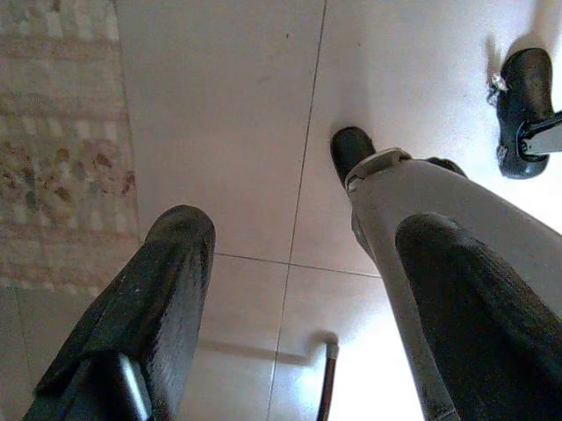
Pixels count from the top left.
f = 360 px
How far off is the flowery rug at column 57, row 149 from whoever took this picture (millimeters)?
630 mm

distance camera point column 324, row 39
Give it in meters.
0.535 m

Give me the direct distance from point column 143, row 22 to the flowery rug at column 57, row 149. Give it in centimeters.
27.6 cm

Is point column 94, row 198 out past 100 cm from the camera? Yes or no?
No

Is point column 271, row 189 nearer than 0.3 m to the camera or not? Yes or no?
No

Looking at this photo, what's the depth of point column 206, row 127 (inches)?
23.4 in

